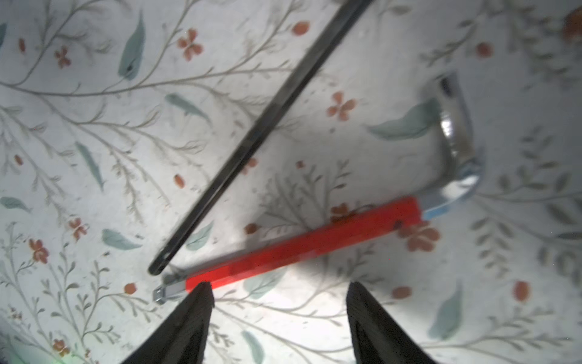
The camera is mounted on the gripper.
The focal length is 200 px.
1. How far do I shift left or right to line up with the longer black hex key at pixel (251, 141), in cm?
1.3 centimetres to the left
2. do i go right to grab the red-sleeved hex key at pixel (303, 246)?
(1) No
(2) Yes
2
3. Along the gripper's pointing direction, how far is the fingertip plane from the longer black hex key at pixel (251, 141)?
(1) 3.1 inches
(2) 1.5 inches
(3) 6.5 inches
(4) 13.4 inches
2
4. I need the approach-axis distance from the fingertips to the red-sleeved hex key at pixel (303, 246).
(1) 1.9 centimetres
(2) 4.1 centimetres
1
